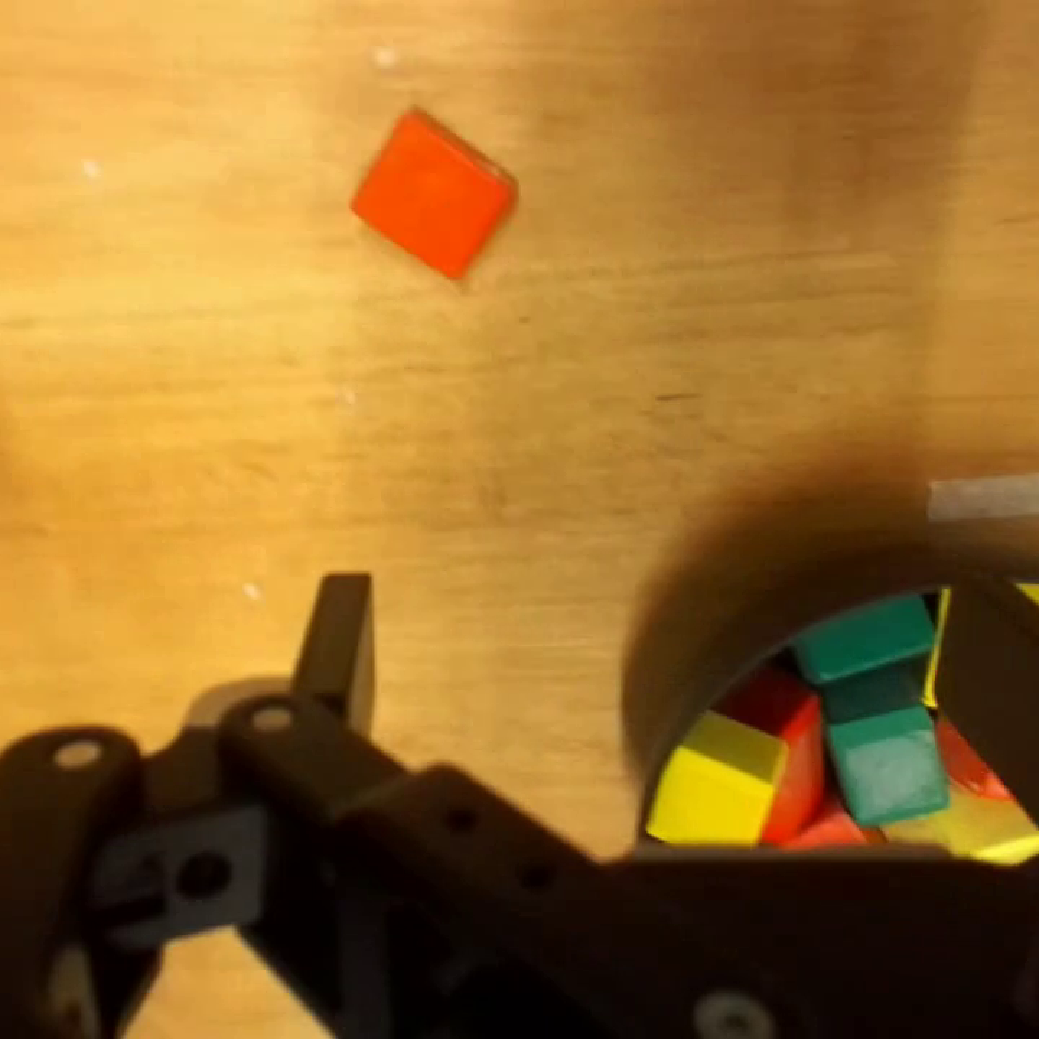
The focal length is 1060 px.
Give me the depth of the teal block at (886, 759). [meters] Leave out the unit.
0.291
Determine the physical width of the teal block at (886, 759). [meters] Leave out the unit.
0.027
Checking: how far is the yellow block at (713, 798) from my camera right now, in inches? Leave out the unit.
11.0
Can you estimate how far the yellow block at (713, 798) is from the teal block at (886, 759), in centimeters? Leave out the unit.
5.2
